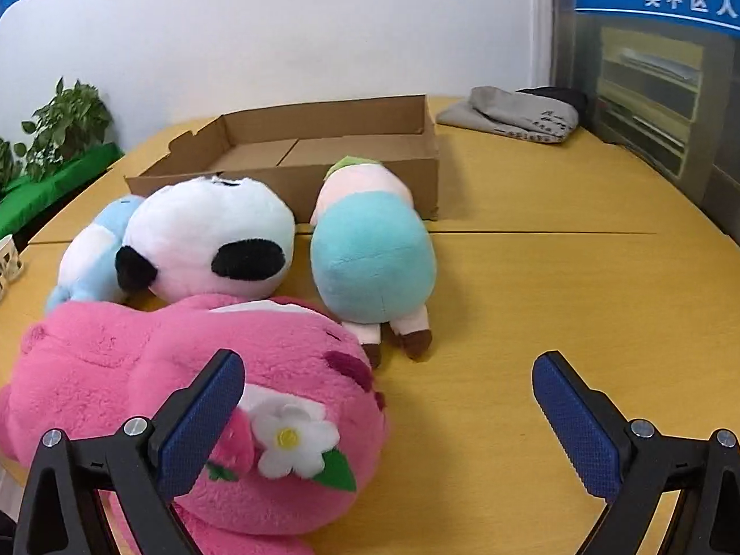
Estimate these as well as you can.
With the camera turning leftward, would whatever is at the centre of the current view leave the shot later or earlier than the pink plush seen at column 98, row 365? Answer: earlier
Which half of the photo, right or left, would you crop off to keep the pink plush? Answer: right
